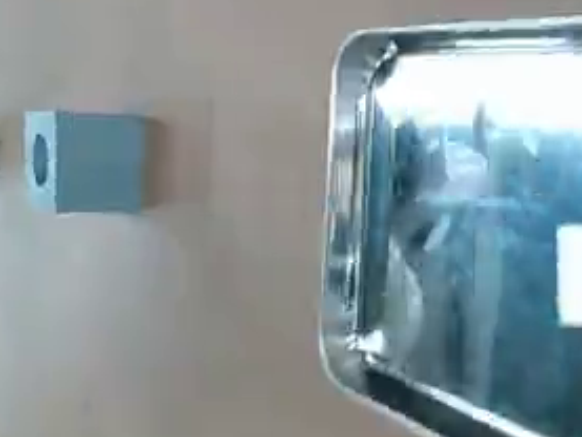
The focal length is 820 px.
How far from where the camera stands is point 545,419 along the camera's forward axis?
36.3 cm

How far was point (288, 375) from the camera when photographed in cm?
56.8

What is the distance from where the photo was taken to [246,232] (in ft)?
2.02

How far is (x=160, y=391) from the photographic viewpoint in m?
0.77

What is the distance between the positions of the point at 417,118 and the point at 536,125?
0.283 feet

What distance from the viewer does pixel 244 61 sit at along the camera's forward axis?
0.61m

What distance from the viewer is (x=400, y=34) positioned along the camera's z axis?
1.398ft

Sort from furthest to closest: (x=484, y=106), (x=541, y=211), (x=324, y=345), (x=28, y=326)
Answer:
(x=28, y=326)
(x=324, y=345)
(x=484, y=106)
(x=541, y=211)

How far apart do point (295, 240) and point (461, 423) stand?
195 mm

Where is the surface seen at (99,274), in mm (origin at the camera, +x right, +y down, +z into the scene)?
(-202, 60, 912)

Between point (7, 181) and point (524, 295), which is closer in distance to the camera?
point (524, 295)

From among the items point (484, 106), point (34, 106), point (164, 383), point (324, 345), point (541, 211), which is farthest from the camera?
point (34, 106)

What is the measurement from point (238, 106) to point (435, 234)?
0.24m

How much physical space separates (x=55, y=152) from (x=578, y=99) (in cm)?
51.8

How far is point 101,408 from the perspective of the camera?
91.9 cm

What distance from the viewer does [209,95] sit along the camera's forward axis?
0.67 meters

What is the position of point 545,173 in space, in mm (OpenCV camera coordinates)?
(116, -21, 360)

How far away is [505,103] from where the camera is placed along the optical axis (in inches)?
15.00

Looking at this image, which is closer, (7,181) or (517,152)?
(517,152)

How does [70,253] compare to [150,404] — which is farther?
[70,253]

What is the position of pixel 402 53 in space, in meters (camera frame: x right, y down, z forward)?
(0.062, -0.090, 0.444)

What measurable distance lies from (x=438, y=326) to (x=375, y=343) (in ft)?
0.19

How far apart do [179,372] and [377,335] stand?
305 millimetres
